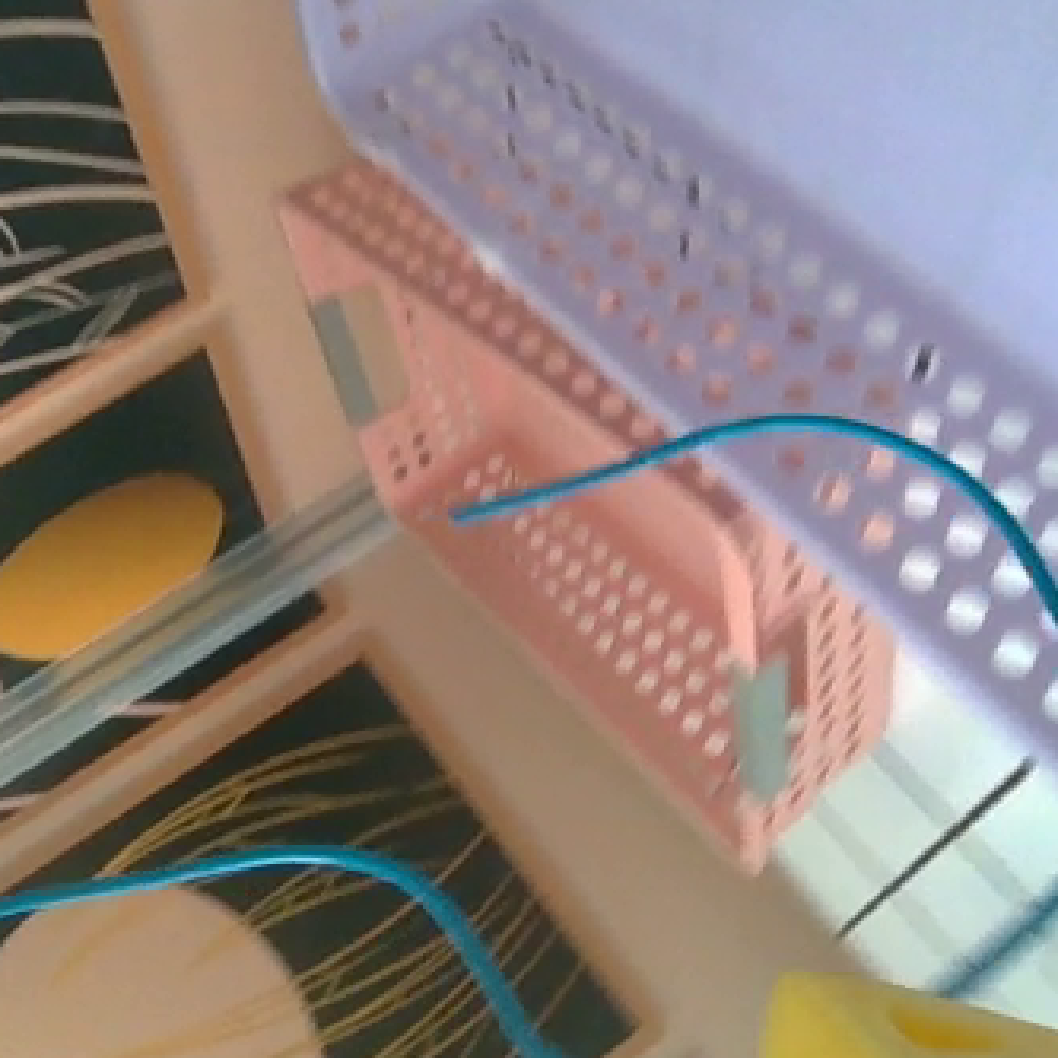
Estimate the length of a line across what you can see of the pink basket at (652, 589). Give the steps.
Real size ≈ 32.7 cm
Edge pixels: (283, 216), (838, 771)
Size in the image = sqrt((838 - 283)^2 + (771 - 216)^2) = 785 px
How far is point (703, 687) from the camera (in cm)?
55.6
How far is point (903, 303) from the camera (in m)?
0.340
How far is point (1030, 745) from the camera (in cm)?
27.8
